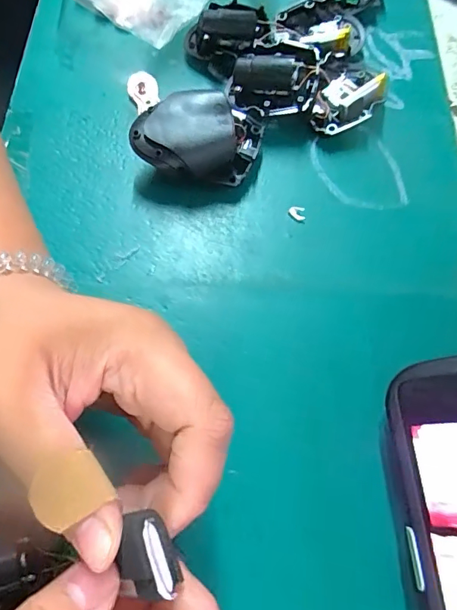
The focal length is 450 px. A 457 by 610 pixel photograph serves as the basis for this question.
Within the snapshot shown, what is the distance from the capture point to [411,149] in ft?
0.956

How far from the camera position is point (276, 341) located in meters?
0.252

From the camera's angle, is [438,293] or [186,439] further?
[438,293]

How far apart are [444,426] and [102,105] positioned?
0.903 ft

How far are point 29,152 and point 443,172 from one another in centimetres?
26.5

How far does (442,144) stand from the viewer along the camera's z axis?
0.968 ft

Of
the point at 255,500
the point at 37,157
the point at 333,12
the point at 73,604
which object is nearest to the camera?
the point at 73,604

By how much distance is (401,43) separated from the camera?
325 mm

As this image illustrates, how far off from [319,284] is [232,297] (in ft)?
0.159

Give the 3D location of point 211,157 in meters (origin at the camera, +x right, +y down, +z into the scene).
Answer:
(-0.011, -0.086, 0.252)

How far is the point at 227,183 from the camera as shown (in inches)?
10.47

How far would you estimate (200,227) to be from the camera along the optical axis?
0.266 metres

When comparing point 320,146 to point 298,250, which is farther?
point 320,146

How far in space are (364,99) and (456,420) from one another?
0.190 meters

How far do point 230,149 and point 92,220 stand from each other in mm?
94

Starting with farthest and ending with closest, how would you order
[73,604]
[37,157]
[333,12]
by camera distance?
1. [333,12]
2. [37,157]
3. [73,604]

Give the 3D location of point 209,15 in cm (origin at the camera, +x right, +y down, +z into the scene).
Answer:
(-1.4, -20.0, 29.4)

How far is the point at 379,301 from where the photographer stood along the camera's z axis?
0.256 meters

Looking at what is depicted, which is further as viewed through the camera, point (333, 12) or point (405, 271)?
point (333, 12)

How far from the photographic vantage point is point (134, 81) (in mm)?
298

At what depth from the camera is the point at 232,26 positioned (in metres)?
0.297

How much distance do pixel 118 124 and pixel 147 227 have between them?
8.4 cm

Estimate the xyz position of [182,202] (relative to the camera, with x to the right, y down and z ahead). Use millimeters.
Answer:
(-30, -65, 271)
